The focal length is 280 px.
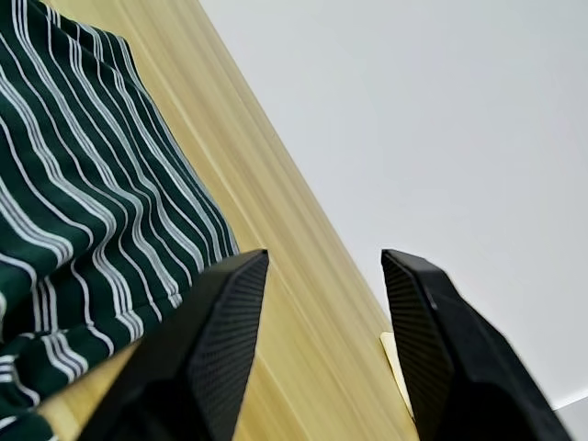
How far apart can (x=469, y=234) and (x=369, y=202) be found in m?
0.224

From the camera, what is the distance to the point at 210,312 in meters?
0.062

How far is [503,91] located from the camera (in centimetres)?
55.9

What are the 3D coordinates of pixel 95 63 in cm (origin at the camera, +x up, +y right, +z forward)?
(14.7, -17.6, 23.7)

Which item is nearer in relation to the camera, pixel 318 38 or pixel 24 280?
pixel 24 280

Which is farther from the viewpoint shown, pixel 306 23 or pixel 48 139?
pixel 306 23

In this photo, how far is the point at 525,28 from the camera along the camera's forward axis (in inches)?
20.93

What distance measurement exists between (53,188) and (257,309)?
0.153 metres

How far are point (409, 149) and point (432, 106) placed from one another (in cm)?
9.5

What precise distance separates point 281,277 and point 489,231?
50.0 cm

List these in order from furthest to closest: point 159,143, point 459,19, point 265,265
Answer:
point 459,19 → point 159,143 → point 265,265

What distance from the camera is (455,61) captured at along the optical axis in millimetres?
564

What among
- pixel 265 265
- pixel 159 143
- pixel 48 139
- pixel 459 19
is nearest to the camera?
pixel 265 265

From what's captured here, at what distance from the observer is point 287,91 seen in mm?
635

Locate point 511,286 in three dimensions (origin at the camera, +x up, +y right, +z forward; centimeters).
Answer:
(-11.2, 46.5, 61.5)

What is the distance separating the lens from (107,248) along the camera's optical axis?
171 mm

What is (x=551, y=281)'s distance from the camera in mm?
597

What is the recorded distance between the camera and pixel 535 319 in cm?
61.5

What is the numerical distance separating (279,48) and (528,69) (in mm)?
510

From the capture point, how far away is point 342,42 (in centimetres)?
59.5

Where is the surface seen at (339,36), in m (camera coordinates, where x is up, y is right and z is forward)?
(0.423, 0.084, 0.593)

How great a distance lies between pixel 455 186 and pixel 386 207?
0.147 meters

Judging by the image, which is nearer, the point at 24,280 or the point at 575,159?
the point at 24,280
